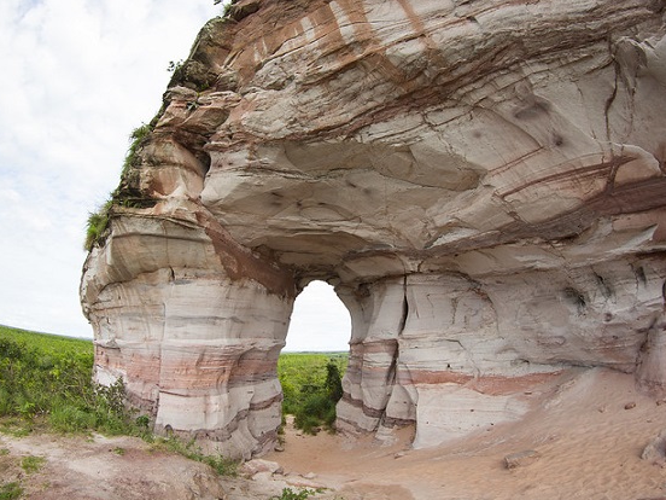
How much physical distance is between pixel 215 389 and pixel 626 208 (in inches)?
345

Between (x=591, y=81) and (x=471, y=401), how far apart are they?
259 inches

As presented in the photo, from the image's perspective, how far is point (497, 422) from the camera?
32.6 feet

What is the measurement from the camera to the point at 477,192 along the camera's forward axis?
896 centimetres

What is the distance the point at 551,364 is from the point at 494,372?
3.77 feet

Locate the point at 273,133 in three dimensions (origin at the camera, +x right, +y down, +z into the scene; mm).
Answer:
(-1116, -2159, 8899)

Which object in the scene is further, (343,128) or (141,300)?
(141,300)

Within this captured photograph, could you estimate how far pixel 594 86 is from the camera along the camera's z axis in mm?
7201

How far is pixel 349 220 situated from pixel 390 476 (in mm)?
5128

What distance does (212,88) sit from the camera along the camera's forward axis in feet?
34.2

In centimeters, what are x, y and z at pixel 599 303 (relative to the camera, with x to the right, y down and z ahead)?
(489, 99, 913)

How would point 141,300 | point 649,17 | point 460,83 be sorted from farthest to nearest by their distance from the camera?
1. point 141,300
2. point 460,83
3. point 649,17

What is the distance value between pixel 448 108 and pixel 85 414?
8.68m

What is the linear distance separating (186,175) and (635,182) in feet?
28.1

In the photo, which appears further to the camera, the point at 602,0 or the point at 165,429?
the point at 165,429

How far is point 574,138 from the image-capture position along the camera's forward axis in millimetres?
7634

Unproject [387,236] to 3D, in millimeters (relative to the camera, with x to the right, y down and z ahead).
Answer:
(1200, -311, 10749)

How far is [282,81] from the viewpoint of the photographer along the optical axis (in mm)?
8741

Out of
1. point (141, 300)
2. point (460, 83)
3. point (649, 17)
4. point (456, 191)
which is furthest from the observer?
point (141, 300)

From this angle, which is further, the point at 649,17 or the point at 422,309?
the point at 422,309

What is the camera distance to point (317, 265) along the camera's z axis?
13261 millimetres

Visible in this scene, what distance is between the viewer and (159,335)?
11.0 m

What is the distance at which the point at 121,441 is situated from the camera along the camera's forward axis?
26.7ft
